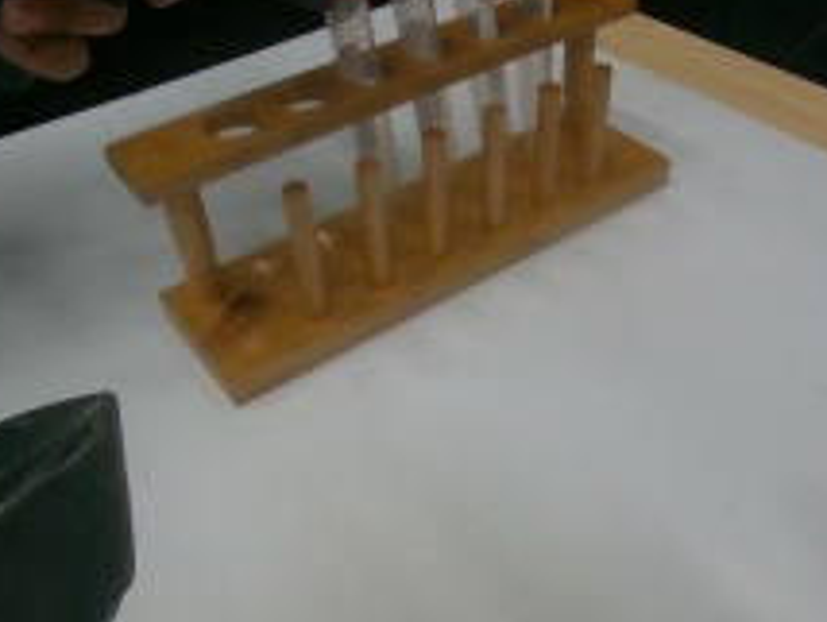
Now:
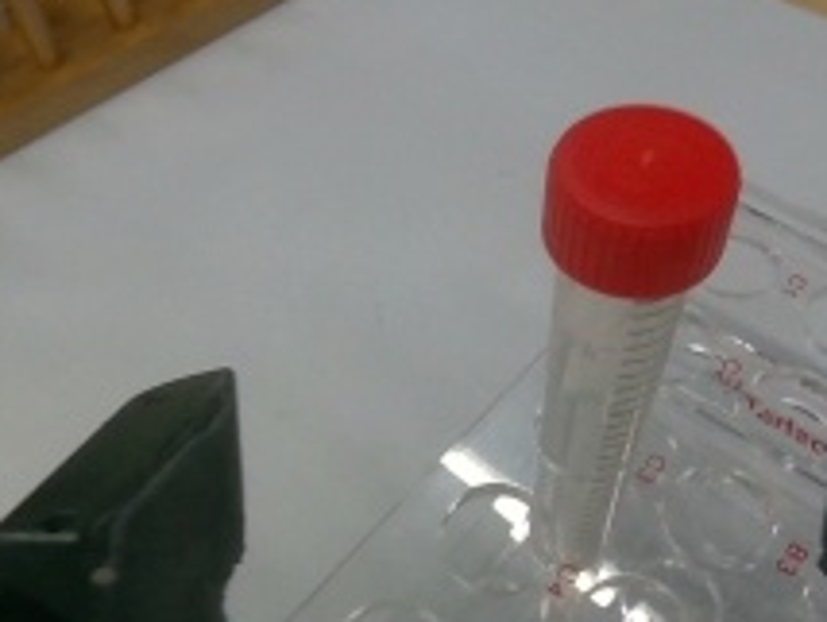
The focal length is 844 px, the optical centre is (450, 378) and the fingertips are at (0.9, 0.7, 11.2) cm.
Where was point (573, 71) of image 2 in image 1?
out of view
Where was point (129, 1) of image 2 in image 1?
[503, 209]
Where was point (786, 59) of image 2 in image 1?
out of view
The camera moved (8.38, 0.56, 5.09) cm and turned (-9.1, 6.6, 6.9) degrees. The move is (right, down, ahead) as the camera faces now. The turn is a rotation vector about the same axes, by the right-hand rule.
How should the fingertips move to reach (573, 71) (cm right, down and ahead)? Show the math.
Match in image 1: out of view, so can't triangulate
Estimated depth ≈ 30.6 cm
Right of the camera = (x - centre x) * depth / focal length = (573 - 450) * 30.6 / 844 = 4.5 cm
Down from the camera = (y - centre y) * depth / focal length = (71 - 378) * 30.6 / 844 = -11.1 cm
From the fingertips = (right, down, depth) - fingertips = (4.5, -11.1, 30.6) - (0.9, 0.7, 11.2) = (3.6, -11.8, 19.4) cm
Between the fingers? no
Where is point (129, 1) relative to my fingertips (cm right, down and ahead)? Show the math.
Match in image 1: (503, 209)
Lens distortion: small
With the camera's turn undone = (503, 209) rotated by (9.1, -6.6, -6.9) degrees = (376, 64)
Parallax in x = 376 - 129 = 247 px
Pixels from centre = 376 - 450 = -74 px
Depth = (focal length * move right - pixels from centre * move ahead) / parallax = (844 * 8.38 - (-74) * 5.09) / 247 = (7072.72 - (-376.66)) / 247 = 7449.38 / 247 = 30.2 cm
Right of the camera ≈ -11.6 cm
Down from the camera ≈ -13.6 cm
From the fingertips = (right, down, depth) - fingertips = (-11.6, -13.6, 30.2) - (0.9, 0.7, 11.2) = (-12.5, -14.3, 19.0) cm
Between the fingers? no
